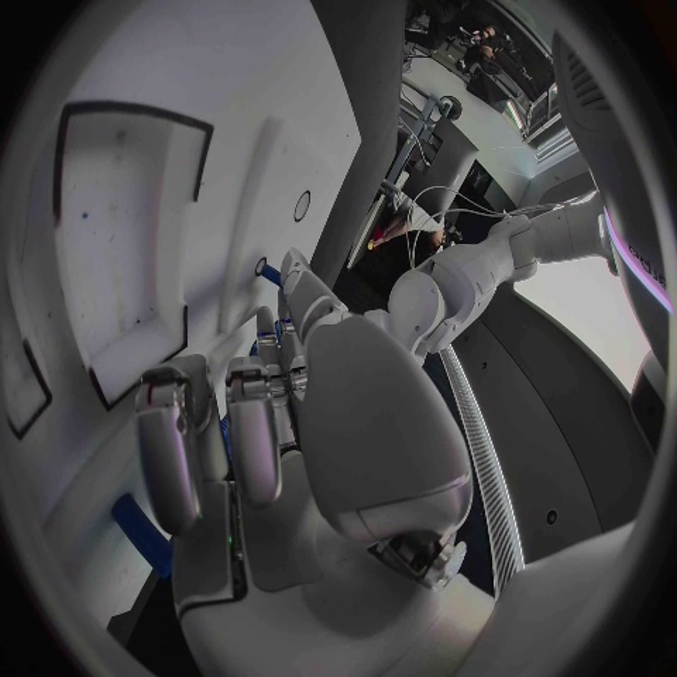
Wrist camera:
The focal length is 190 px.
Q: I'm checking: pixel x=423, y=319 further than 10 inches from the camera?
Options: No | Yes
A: No
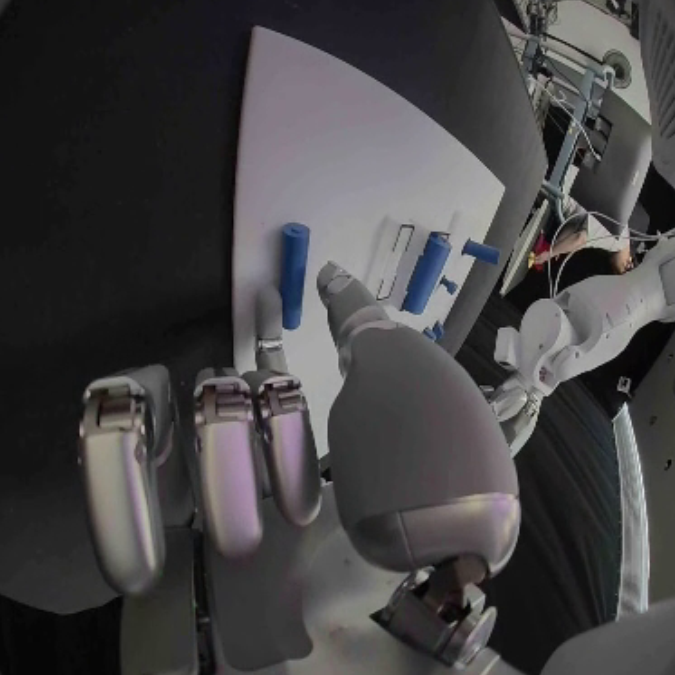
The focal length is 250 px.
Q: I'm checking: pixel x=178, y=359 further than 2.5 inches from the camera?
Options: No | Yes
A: Yes
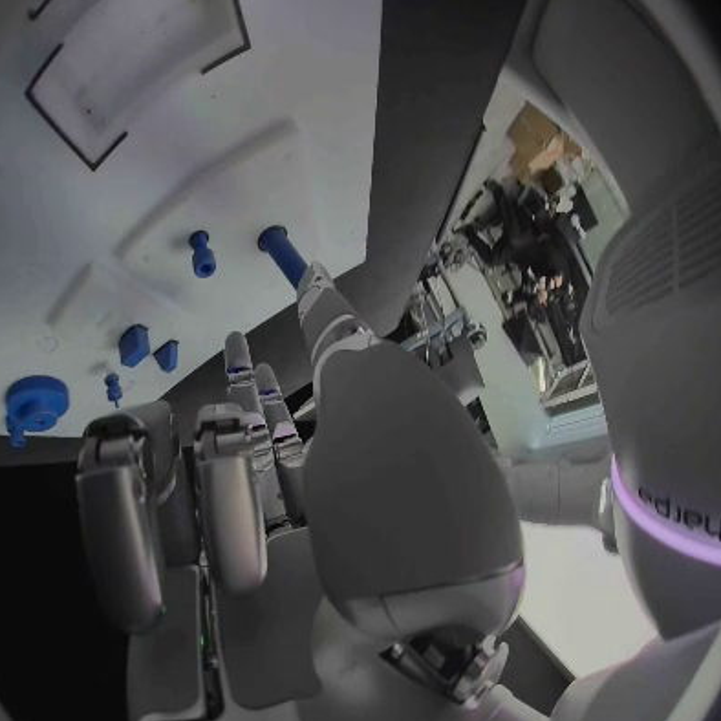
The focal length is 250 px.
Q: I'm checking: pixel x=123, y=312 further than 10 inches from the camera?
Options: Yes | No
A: No
